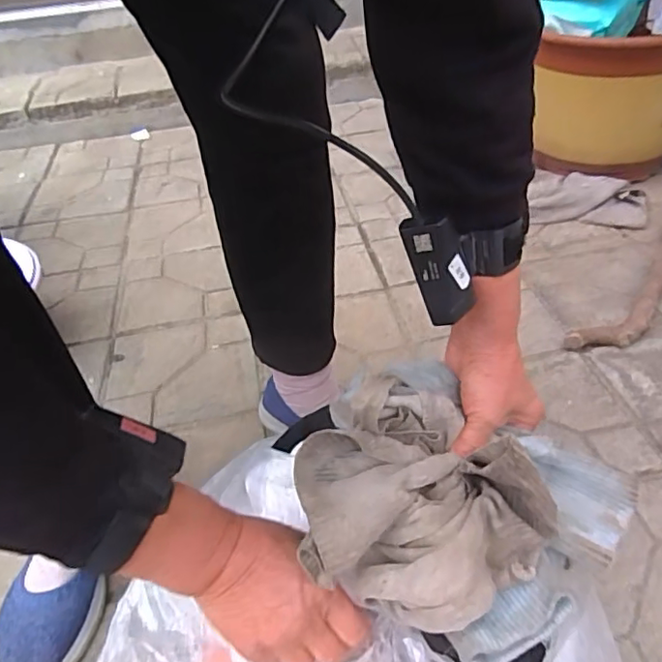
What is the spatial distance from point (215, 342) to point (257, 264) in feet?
1.282

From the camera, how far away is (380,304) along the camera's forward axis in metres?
1.006

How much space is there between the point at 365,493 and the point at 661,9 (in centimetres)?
136.1

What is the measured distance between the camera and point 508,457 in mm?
352

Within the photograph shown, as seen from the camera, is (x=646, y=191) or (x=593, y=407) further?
(x=646, y=191)

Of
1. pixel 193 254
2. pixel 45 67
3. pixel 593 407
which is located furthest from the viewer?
pixel 45 67

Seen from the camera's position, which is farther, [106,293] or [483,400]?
[106,293]

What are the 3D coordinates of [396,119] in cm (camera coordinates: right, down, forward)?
(4.1, -13.1, 35.8)

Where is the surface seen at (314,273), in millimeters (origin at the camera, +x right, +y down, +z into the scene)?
(-18, -63, 636)

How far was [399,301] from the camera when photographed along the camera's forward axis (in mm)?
999

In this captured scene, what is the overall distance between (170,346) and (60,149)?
0.964 metres

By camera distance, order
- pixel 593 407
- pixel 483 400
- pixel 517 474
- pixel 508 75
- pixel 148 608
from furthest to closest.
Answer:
pixel 593 407, pixel 148 608, pixel 483 400, pixel 517 474, pixel 508 75

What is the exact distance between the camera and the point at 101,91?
5.570ft

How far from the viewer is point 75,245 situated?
124.0 cm

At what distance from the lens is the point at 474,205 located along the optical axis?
35.9 centimetres

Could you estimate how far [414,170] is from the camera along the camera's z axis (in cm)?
36.7

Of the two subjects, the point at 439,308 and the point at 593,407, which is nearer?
the point at 439,308

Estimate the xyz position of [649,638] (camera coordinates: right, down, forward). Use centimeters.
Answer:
(31.1, 29.9, 54.2)

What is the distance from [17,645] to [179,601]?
0.227 meters

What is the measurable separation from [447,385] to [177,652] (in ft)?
0.989

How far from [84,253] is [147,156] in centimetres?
48.4

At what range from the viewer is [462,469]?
37.5 centimetres

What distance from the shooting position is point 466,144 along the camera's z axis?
1.104ft
